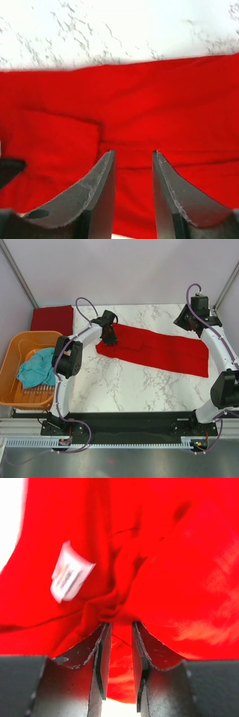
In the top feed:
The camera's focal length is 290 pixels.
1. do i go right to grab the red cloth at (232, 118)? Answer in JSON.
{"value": true}
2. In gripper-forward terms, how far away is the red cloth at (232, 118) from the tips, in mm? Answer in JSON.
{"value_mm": 128}
